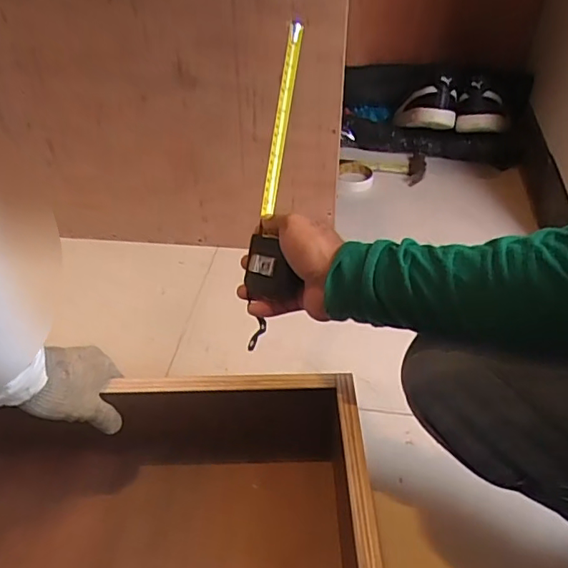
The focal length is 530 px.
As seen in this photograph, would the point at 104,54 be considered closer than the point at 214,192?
Yes

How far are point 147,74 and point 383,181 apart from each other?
52.1cm

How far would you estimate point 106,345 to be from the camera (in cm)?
78.4

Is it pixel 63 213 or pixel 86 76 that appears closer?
pixel 86 76

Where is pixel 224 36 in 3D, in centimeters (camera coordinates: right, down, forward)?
(-7.8, -32.8, 70.7)

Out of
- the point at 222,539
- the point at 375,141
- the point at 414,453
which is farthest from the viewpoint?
the point at 375,141

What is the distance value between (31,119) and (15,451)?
501mm

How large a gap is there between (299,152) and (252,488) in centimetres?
47.1

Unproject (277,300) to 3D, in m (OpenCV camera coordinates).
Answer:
(-0.006, 0.017, 0.546)

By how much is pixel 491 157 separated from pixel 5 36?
888 millimetres

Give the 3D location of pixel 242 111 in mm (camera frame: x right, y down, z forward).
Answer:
(-61, -252, 781)

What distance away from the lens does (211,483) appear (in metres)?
0.602

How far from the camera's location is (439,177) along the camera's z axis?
3.564ft

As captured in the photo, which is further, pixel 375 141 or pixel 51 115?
pixel 375 141

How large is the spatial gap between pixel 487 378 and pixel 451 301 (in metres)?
0.067

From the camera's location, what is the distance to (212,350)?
30.97 inches

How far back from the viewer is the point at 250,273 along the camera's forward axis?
21.67 inches

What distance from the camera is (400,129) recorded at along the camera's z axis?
1146 millimetres

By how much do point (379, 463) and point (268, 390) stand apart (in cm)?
18.6

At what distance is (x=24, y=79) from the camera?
2.588 feet

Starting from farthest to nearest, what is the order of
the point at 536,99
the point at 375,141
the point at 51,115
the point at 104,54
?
the point at 375,141 → the point at 536,99 → the point at 51,115 → the point at 104,54

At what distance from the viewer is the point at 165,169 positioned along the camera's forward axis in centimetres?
87.0

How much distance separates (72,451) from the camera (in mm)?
630
